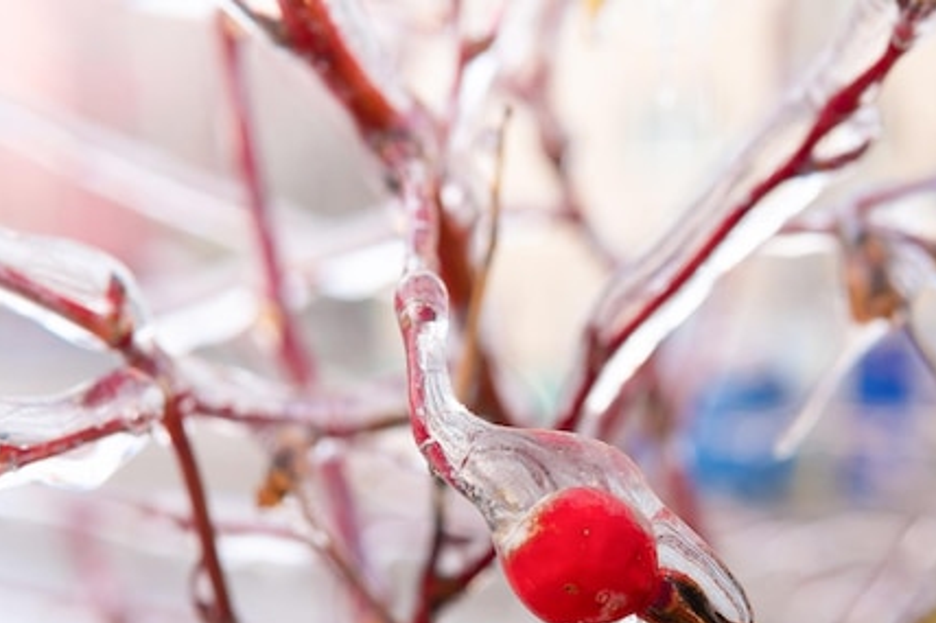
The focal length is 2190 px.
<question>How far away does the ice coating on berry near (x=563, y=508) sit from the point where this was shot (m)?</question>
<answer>0.161 meters</answer>
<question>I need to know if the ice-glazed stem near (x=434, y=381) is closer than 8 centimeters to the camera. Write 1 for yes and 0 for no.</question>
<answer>0</answer>
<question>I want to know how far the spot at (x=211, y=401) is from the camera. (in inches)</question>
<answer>8.4 inches</answer>
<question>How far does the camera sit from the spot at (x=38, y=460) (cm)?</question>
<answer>19.2 centimeters</answer>
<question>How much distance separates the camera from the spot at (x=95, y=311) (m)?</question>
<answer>0.200 meters</answer>
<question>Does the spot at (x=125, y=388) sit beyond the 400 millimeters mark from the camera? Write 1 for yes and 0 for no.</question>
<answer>0</answer>
